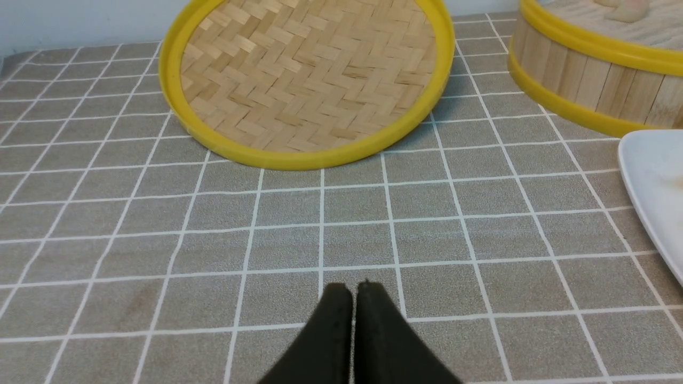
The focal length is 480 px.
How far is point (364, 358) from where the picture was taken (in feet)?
0.304

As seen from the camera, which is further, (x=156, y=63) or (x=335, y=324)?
(x=156, y=63)

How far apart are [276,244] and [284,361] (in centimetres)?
22.0

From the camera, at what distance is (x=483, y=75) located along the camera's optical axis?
448 millimetres

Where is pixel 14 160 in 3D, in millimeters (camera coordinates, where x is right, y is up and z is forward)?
(-250, 28, 367)

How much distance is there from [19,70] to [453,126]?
0.421m

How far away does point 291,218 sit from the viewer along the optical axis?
314mm

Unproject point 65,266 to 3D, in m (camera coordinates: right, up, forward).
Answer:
(-0.166, -0.041, 0.289)

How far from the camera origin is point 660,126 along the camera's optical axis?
1.151ft

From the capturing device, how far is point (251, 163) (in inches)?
13.97

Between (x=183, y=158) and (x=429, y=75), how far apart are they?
0.206 metres

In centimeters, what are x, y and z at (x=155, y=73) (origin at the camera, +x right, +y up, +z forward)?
(-18.1, 12.0, 46.7)

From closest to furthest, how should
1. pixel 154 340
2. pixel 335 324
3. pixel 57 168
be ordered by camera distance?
pixel 335 324, pixel 154 340, pixel 57 168

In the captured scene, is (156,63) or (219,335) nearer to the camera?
(219,335)

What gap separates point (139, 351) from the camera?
245mm

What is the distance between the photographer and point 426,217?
1.019ft

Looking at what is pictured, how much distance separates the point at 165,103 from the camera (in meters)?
0.427

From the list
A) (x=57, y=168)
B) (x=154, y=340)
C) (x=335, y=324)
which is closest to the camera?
(x=335, y=324)

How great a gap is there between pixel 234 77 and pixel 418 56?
0.510ft

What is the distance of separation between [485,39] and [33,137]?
43.0 centimetres

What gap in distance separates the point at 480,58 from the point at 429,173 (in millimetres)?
188

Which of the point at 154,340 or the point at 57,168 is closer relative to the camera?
the point at 154,340

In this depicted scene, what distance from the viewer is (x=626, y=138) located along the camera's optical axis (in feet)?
1.073
